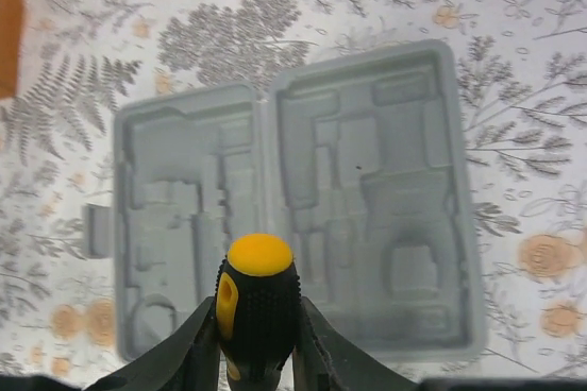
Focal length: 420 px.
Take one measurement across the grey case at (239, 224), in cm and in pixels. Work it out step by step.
Actual span ~ 29.6 cm
Endpoints: (84, 244), (469, 196)
Span in the image = sqrt((469 - 84)**2 + (244 - 196)**2) = 388 px
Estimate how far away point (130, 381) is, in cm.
7.4
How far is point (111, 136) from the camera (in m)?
0.356
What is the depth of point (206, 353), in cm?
9.6
